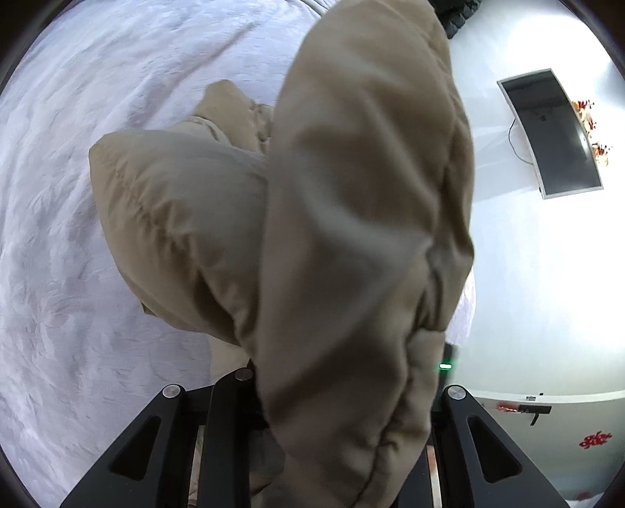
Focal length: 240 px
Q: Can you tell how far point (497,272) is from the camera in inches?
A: About 45.7 inches.
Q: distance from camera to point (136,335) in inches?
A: About 9.4 inches.
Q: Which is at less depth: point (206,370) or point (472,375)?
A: Point (206,370).
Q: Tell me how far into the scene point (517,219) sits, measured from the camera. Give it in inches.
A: About 39.8 inches.
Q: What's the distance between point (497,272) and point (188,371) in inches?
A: About 61.5 inches.
